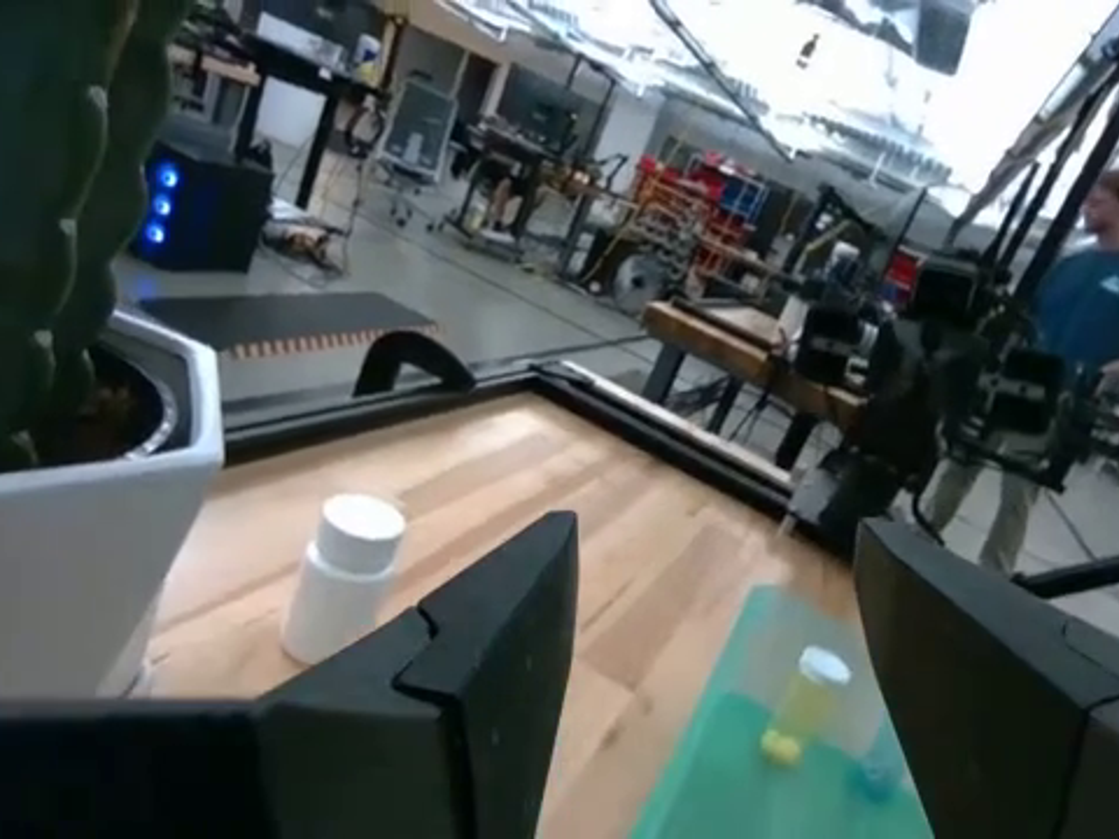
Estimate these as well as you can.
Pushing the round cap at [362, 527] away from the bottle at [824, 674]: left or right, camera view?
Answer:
left
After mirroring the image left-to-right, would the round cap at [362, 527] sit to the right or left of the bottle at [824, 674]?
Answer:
right
